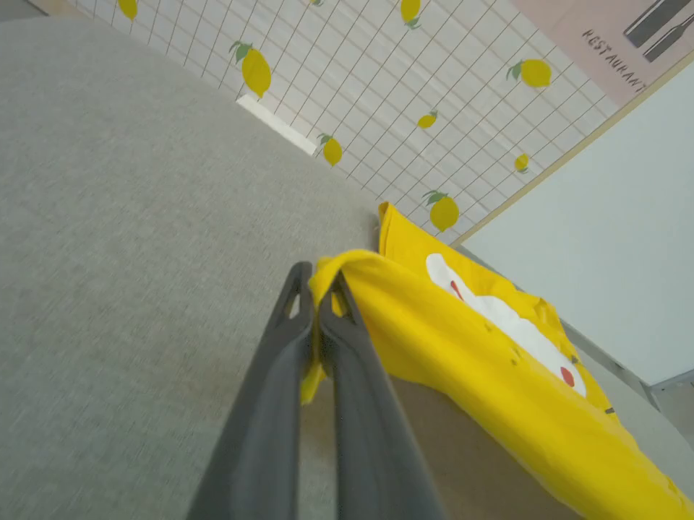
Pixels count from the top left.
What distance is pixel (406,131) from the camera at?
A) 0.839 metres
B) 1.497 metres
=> A
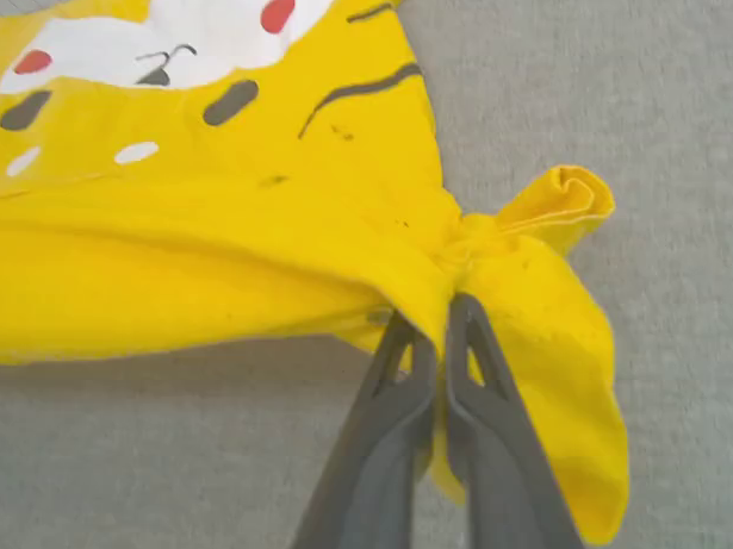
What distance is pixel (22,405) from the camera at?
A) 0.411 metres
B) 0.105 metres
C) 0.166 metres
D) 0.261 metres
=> D
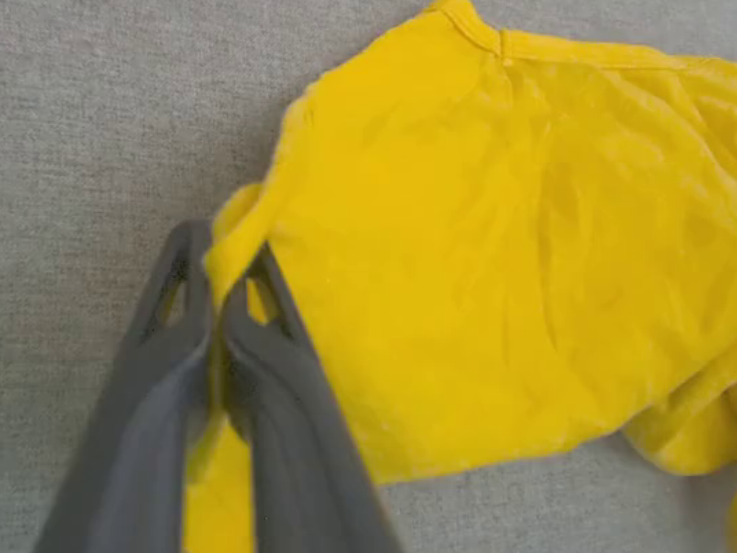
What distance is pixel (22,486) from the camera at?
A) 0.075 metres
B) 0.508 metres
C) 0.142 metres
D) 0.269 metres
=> C
